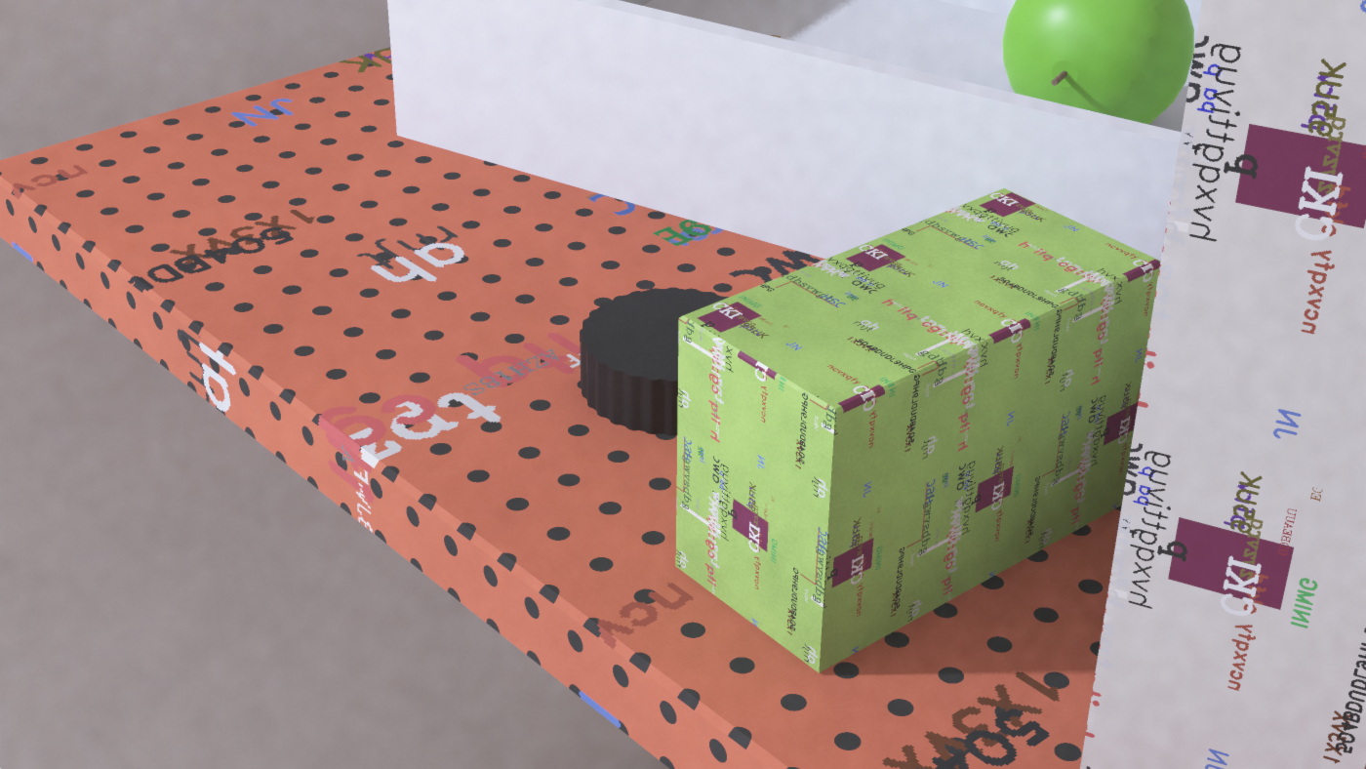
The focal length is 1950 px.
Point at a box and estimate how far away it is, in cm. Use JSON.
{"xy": [906, 419], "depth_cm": 48.0}
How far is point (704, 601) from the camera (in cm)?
52.7
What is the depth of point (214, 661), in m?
1.09
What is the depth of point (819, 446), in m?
0.47
